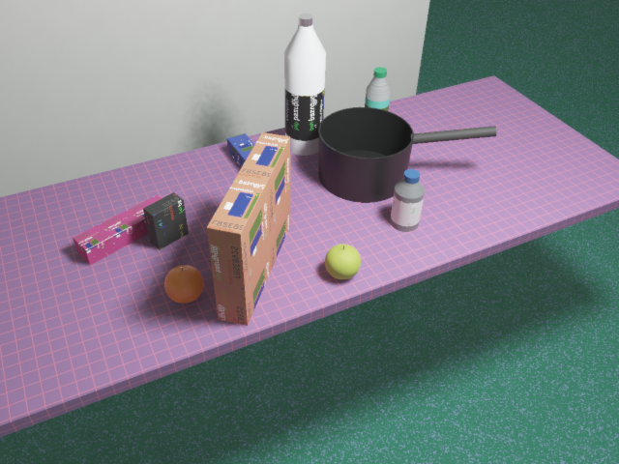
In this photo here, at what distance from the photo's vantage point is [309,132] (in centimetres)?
137.5

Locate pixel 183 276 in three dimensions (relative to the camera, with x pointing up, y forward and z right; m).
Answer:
(-0.076, 1.035, -0.214)

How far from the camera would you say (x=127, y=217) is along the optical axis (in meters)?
1.179

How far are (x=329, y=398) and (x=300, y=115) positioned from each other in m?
0.854

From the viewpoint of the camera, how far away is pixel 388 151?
55.17 inches

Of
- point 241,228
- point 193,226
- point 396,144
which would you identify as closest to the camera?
point 241,228

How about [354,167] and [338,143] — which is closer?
[354,167]

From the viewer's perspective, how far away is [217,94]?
1.775 m

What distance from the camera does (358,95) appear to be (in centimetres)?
201.5

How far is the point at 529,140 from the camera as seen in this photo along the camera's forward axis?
1.479 metres

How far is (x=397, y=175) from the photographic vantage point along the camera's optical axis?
1.268 metres

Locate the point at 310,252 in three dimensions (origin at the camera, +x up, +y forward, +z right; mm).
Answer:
(-40, 1172, 3)

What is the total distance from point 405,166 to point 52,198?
744 mm

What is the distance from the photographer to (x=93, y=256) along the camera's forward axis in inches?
44.51

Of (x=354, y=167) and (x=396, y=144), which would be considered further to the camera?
(x=396, y=144)

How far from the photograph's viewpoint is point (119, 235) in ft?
3.777

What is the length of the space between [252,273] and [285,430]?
835 millimetres

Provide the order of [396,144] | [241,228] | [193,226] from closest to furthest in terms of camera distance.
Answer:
[241,228] → [193,226] → [396,144]

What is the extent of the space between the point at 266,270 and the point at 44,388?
1.323 feet

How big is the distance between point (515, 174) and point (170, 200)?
0.764 m

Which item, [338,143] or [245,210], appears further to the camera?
[338,143]

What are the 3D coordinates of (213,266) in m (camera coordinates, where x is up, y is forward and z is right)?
(-0.054, 0.957, -0.151)

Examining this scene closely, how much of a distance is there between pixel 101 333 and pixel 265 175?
1.250 feet
